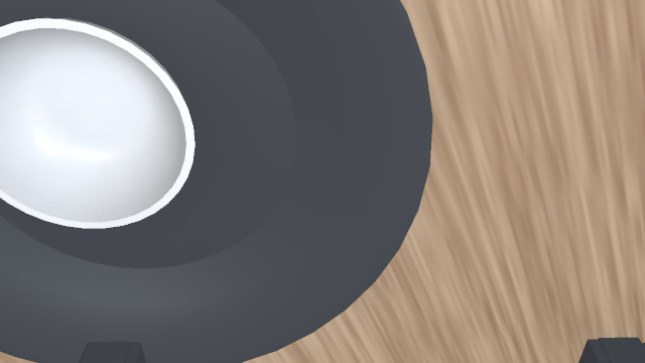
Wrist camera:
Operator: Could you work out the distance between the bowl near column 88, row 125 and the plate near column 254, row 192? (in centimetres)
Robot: 7.1
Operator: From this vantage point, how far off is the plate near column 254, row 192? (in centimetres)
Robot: 25.5
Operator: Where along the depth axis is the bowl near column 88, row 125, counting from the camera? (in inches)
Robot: 9.0
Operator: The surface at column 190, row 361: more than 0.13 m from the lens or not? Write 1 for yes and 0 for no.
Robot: 1
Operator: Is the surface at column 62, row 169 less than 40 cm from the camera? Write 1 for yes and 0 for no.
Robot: 1
